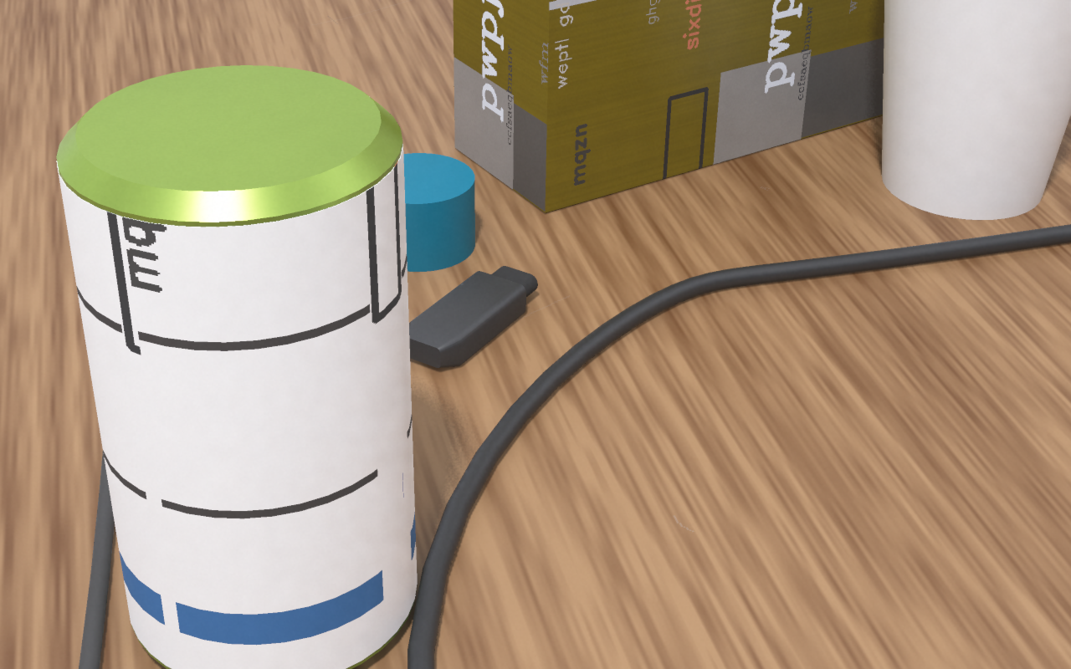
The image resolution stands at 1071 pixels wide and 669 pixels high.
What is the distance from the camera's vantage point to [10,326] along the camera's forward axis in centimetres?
47.0

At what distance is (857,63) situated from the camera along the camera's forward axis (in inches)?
23.10

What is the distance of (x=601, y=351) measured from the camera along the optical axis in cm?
46.3

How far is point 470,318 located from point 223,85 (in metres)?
0.15

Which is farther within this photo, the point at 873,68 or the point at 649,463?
the point at 873,68

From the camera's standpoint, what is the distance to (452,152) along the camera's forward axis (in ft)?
1.89

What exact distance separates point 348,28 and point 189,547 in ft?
1.31

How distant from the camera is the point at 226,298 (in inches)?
11.30

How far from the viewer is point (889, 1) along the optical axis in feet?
1.71

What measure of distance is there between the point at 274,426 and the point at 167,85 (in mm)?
74

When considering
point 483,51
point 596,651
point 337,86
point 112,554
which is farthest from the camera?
point 483,51

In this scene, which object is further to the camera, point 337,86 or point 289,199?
point 337,86

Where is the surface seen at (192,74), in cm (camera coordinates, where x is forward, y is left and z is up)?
(32.4, 7.0, 5.4)

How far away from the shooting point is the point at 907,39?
0.52m

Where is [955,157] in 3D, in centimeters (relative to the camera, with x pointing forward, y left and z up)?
(52.5, -14.0, 5.9)

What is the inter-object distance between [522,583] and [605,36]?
21.0cm

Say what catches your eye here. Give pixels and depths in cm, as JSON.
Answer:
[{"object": "can", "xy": [249, 361], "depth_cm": 29.5}]

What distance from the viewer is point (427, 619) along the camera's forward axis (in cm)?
35.6
